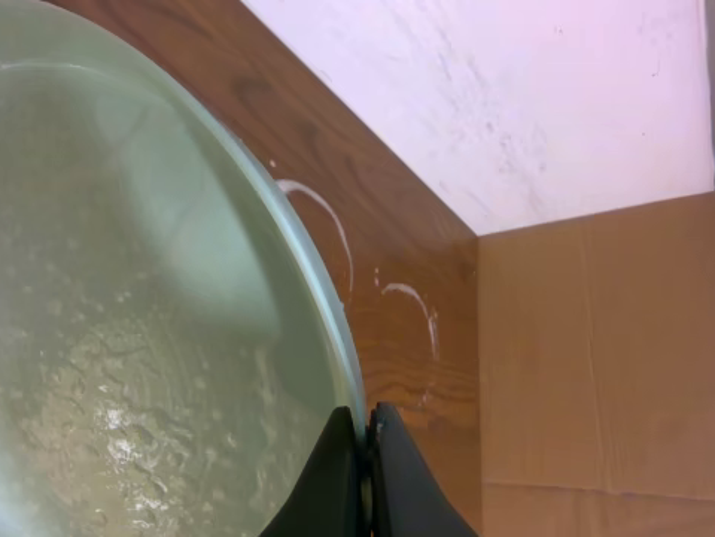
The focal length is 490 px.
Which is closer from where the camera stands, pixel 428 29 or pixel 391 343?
pixel 428 29

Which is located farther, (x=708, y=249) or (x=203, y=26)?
(x=708, y=249)

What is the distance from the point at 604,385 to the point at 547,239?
0.244 meters

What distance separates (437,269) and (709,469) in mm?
416

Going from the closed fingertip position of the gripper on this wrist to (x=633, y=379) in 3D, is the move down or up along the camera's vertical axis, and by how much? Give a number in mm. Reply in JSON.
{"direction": "down", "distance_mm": 116}

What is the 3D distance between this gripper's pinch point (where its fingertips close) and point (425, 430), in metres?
0.556

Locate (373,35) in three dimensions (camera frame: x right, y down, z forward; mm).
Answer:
(16, -234, 482)

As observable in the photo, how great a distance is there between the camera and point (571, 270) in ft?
2.473

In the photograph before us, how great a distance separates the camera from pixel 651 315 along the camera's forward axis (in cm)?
67.0

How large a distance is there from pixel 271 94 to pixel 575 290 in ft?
1.749

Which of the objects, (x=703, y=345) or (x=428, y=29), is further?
(x=703, y=345)

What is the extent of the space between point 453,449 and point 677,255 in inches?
16.28

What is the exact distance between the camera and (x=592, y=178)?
0.687 m

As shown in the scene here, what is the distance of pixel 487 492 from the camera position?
717 millimetres

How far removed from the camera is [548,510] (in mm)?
666

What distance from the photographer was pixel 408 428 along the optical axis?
1.923 feet

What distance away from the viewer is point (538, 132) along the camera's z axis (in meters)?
0.610

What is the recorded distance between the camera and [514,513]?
0.689 meters

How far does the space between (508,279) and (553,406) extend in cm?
21.3

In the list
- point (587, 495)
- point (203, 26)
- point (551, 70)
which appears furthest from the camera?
point (587, 495)

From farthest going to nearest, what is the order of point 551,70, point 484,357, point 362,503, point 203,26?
point 484,357, point 551,70, point 203,26, point 362,503

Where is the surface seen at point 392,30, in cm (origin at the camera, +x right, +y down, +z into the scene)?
(3.5, -23.6, 47.7)

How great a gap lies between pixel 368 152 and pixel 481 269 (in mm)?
333

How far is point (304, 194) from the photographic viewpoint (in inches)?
19.65

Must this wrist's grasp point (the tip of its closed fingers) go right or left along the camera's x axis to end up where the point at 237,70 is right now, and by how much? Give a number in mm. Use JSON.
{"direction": "left", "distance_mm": 111}

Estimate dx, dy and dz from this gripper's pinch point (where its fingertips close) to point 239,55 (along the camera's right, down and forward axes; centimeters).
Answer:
(-11.1, -23.6, 35.9)

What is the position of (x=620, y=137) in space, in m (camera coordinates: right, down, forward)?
(0.333, -0.165, 0.611)
